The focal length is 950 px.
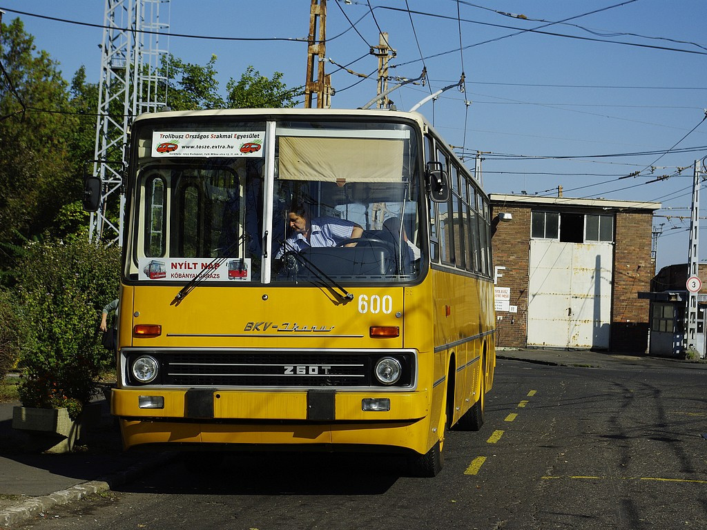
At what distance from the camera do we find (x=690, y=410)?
15.8m

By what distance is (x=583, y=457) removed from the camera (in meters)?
10.3

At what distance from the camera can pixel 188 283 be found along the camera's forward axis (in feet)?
24.8

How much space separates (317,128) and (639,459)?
5.28 m

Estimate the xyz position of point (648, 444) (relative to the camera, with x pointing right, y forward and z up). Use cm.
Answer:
(354, 1145, -215)

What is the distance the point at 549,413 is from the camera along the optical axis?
15.1 meters

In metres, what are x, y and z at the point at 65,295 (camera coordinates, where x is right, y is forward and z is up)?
(-5.28, 17.47, -0.56)

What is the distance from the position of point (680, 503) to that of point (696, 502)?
18cm

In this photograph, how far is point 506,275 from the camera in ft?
153

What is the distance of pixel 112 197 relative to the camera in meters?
40.3

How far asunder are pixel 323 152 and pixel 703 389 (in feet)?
51.0

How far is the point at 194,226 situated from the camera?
777cm

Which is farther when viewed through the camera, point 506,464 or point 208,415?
point 506,464

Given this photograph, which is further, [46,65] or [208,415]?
[46,65]

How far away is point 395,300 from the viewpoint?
7.39 meters

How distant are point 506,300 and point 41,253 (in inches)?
1048

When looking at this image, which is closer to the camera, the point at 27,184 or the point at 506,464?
the point at 506,464

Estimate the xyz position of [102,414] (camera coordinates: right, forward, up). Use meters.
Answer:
(-3.33, 12.67, -1.99)

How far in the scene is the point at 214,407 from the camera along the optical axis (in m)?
7.33

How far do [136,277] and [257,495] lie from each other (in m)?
2.11

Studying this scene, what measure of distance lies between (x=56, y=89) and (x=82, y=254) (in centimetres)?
2963

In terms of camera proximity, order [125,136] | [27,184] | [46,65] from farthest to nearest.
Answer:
[46,65] > [27,184] > [125,136]

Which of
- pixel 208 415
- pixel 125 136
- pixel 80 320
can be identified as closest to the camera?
pixel 208 415
